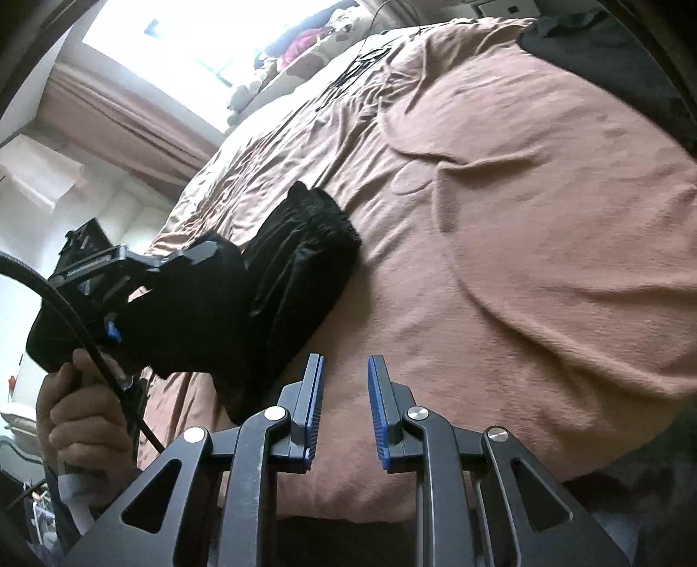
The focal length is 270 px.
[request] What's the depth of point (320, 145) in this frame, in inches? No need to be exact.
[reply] 19
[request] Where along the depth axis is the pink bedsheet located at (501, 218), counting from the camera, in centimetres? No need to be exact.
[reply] 17
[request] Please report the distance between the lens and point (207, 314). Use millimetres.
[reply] 174
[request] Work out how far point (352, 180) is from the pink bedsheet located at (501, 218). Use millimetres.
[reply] 208
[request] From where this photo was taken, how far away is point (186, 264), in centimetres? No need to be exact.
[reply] 17
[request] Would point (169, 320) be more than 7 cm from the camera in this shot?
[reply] yes
